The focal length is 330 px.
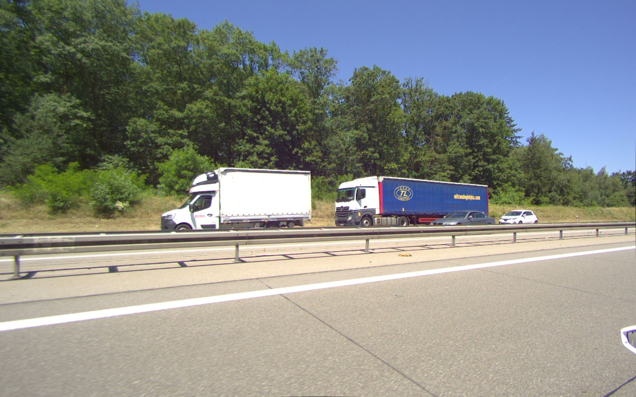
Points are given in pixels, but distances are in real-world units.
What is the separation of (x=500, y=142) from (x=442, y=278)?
70384 mm

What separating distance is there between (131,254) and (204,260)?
2.38m

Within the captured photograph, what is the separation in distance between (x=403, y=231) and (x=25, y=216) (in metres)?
24.6

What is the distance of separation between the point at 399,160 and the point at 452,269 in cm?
4880

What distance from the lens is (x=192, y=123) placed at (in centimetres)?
3752

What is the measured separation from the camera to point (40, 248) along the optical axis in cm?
579

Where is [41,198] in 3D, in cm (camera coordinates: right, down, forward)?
(-1948, -15, 2283)

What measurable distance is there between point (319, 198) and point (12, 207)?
20482mm

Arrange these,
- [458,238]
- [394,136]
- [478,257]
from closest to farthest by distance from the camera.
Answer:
[478,257] < [458,238] < [394,136]

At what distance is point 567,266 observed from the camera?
307 inches

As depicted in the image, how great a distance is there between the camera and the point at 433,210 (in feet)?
92.1

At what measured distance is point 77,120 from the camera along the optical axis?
1351 inches

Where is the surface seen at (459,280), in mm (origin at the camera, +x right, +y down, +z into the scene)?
(2627, 1438, 6156)

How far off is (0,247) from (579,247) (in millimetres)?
15655

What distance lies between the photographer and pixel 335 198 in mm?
18964

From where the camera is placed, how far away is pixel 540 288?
5702mm

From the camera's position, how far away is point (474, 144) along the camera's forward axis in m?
72.3

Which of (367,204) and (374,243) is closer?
(374,243)

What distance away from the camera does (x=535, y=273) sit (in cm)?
701

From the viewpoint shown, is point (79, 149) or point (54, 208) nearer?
point (54, 208)

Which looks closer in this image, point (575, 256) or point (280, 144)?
point (575, 256)

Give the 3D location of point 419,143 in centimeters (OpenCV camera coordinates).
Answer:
(1827, -1020, 6035)

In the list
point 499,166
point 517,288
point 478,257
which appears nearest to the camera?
point 517,288
